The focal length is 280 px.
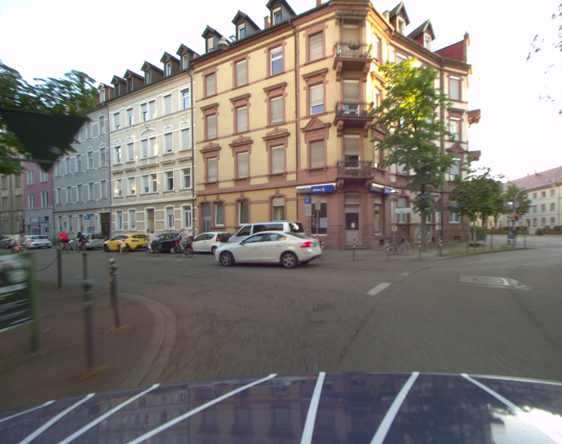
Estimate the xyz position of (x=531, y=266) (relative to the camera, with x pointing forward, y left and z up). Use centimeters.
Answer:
(984, -1030, -180)

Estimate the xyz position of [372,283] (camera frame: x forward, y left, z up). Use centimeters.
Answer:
(780, -273, -180)

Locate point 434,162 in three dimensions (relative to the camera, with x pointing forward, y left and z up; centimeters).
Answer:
(1352, -804, 310)

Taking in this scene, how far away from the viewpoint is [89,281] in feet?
34.2

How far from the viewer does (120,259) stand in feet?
58.9

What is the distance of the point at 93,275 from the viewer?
11836 millimetres

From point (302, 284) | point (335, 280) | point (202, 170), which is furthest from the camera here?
point (202, 170)

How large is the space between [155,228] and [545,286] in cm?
2946

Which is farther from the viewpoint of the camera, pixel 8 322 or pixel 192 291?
pixel 192 291

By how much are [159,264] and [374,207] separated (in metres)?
14.7

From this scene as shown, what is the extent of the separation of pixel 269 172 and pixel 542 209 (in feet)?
222

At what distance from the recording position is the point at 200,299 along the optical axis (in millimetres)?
7000

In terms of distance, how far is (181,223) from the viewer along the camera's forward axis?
2677cm

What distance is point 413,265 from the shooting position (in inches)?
448

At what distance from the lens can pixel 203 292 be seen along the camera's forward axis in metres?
7.79

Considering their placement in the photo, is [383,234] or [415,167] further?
[383,234]

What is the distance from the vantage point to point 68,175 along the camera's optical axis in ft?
127

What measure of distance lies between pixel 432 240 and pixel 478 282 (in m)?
16.2

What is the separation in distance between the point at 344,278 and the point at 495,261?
8.48 m

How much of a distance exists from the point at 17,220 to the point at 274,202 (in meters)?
47.8

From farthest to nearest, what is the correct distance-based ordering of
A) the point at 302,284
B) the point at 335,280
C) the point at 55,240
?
the point at 55,240 → the point at 335,280 → the point at 302,284

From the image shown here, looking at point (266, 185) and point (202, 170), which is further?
point (202, 170)

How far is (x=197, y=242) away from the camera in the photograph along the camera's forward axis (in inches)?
753
